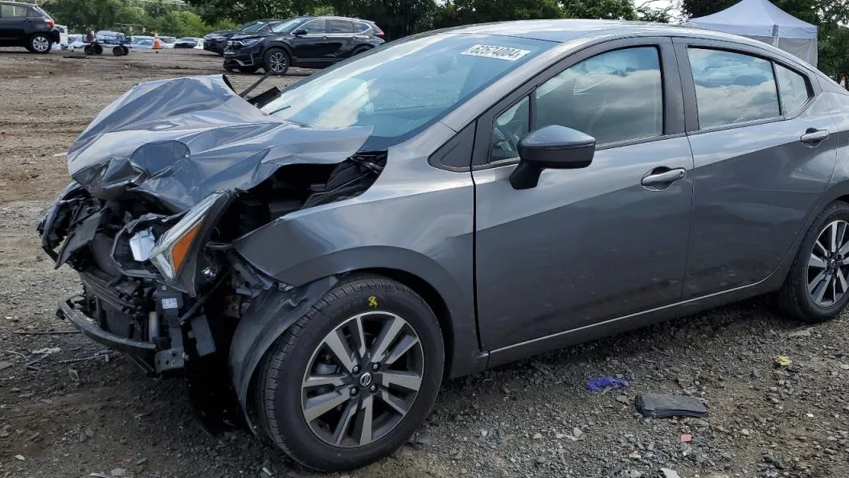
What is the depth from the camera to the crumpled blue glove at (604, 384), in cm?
398.8
